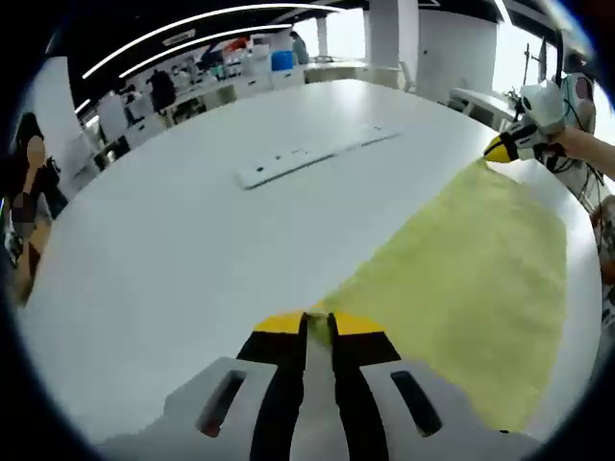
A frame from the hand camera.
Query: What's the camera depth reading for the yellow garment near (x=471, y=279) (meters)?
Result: 0.130 meters
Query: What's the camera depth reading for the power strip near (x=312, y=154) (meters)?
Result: 0.273 meters
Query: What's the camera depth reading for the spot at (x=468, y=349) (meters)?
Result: 0.093 meters
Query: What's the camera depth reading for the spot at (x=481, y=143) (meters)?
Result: 0.330 meters
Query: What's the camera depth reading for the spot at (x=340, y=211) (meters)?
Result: 0.195 meters
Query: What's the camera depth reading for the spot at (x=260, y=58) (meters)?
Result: 1.515 meters
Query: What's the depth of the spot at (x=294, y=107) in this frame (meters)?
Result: 0.461 meters
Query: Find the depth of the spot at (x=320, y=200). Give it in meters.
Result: 0.208 meters
